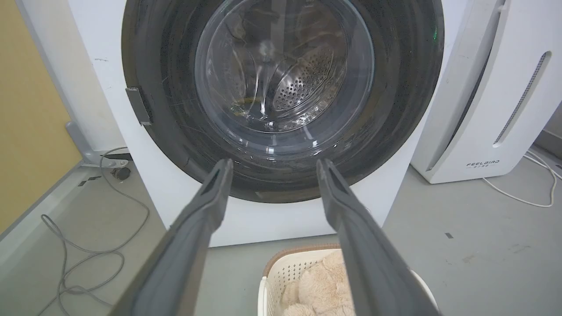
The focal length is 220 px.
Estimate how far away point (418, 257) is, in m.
0.607
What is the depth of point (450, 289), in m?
0.530
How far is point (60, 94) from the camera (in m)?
0.815
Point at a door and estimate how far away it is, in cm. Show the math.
Pixel: (395, 87)
Opposite edges: (142, 101), (429, 101)
Size in the image = 429 − 142 = 287 px
Real size ≈ 46.6 cm
Distance from the camera = focal length × real size ÷ size in the image = 220 × 46.6 ÷ 287 = 35.7 cm
